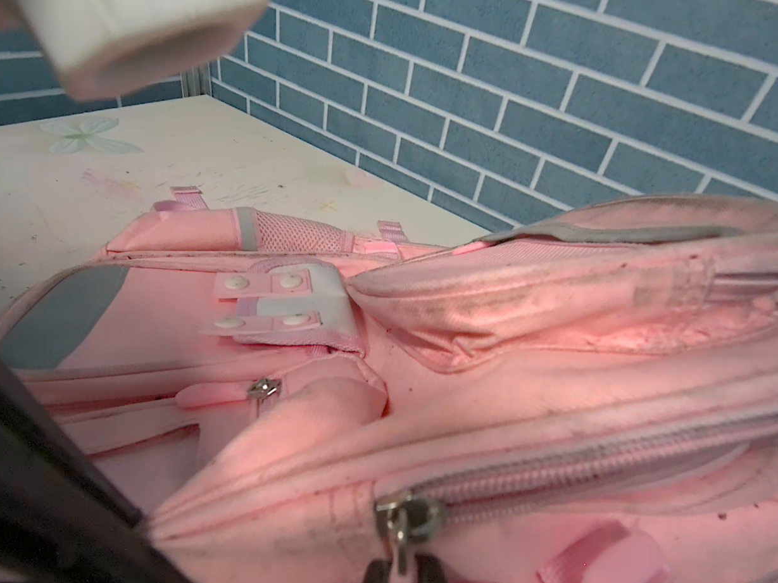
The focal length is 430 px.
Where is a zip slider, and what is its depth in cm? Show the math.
Position in the image: (411, 518)
Opposite edges: (375, 505), (424, 542)
Span in pixels = sqrt((424 - 375)^2 + (542 - 505)^2) = 61 px
Real span: about 1.2 cm
Depth = focal length * real span / span in pixels = 430 * 1.2 / 61 = 8.5 cm
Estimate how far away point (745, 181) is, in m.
0.404
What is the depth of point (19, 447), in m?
0.063
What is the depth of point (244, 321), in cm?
21.4
